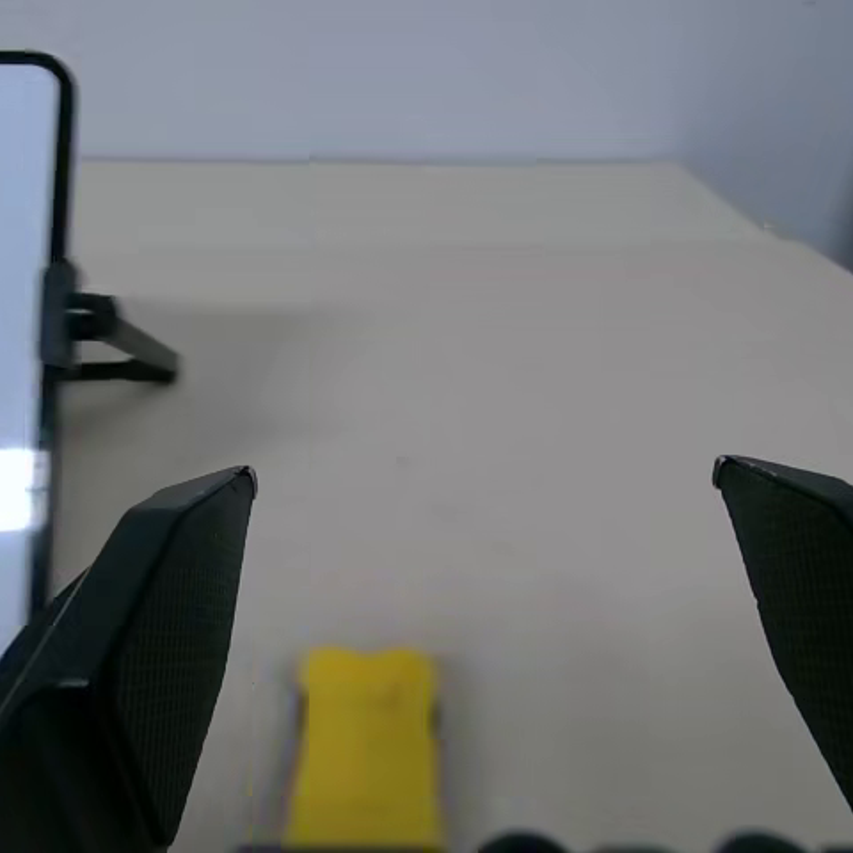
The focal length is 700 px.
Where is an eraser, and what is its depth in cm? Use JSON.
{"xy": [365, 747], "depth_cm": 16.6}
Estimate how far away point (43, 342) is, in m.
0.19
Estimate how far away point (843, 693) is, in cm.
7.4
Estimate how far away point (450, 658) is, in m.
0.20
